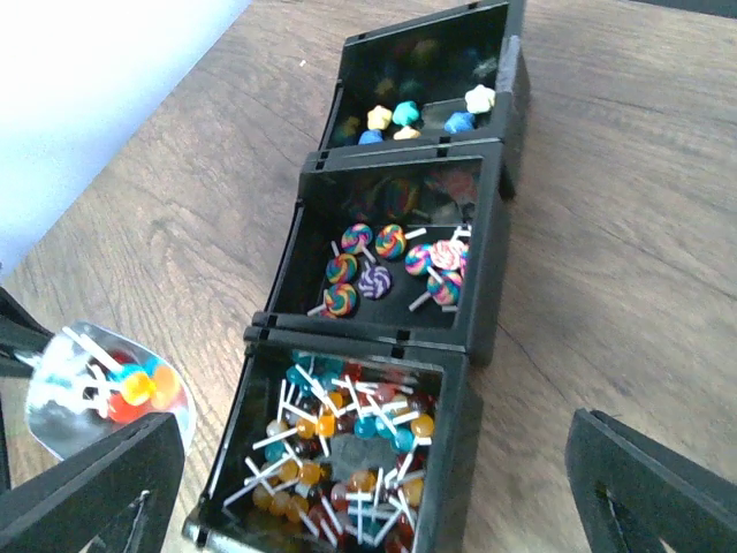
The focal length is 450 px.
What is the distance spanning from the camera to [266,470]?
0.29 metres

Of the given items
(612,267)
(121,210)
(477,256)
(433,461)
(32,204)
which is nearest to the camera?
(433,461)

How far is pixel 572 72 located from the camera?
340mm

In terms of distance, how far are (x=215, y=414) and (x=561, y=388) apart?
266 millimetres

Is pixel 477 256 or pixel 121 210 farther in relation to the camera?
pixel 121 210

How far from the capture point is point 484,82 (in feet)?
1.18

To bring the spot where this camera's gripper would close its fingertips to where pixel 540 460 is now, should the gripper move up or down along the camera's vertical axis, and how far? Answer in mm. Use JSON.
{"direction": "down", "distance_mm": 67}

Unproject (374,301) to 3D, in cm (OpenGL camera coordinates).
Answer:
(0.6, -1.9, -33.9)

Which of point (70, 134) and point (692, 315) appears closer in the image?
point (692, 315)

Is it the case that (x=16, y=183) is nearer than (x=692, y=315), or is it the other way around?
(x=692, y=315)

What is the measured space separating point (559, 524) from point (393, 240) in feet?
0.68

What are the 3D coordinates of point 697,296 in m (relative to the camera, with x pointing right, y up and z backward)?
(0.181, -0.011, -0.243)

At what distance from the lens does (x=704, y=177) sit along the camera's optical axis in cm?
26.6

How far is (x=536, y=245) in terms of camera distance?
0.978 ft

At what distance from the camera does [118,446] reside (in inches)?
2.92

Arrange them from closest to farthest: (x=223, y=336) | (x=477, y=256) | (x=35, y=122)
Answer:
(x=477, y=256) < (x=223, y=336) < (x=35, y=122)

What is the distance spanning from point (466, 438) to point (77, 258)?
564 millimetres

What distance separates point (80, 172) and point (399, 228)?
593 mm

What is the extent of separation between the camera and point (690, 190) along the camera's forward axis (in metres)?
0.27

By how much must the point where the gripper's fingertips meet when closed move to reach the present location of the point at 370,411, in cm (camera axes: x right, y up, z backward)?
(0.1, -5.2, -19.0)

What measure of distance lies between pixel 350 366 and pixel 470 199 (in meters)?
0.14

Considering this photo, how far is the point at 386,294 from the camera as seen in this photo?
337 mm

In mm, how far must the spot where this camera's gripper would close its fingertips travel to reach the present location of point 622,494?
46

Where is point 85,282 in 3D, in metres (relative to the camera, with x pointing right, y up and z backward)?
(-0.347, -0.008, -0.550)

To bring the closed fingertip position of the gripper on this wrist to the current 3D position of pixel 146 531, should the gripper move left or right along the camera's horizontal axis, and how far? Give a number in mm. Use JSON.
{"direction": "left", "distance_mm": 42}

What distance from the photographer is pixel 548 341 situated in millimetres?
270

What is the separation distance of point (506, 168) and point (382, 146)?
7.9cm
